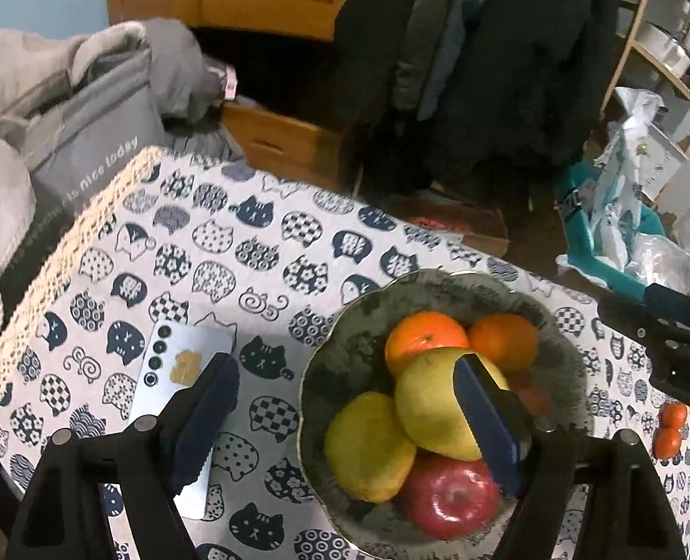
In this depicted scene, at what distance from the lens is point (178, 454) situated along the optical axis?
2.62 inches

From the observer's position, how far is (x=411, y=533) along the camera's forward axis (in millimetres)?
196

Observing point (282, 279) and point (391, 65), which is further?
point (391, 65)

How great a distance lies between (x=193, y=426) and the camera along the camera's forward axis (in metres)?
0.08

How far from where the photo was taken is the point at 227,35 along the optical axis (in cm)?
61.3

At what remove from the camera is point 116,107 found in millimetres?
271

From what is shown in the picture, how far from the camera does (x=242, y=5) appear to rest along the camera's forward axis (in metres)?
0.45

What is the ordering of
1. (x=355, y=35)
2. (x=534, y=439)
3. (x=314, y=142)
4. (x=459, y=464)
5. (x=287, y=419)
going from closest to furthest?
(x=534, y=439) < (x=459, y=464) < (x=287, y=419) < (x=355, y=35) < (x=314, y=142)

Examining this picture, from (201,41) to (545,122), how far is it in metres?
0.79

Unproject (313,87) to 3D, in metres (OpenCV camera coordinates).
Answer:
(-0.077, -0.464, 0.687)

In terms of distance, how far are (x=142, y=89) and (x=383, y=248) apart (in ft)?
1.16

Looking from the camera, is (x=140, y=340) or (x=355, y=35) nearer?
(x=140, y=340)

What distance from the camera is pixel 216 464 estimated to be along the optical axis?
0.682 feet

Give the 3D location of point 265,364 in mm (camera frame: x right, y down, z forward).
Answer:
(-66, 71, 261)

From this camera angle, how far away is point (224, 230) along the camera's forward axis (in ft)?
1.00

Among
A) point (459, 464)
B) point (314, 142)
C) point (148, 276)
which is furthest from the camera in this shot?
point (314, 142)

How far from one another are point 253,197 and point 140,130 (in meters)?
0.20

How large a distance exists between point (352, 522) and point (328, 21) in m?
0.69

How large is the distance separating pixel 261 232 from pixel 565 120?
0.51m

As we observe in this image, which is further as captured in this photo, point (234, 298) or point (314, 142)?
point (314, 142)

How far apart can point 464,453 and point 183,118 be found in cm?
74.3

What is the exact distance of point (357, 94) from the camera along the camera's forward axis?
0.47 metres

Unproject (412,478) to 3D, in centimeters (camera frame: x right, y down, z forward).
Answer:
(4.4, 12.9, 18.0)
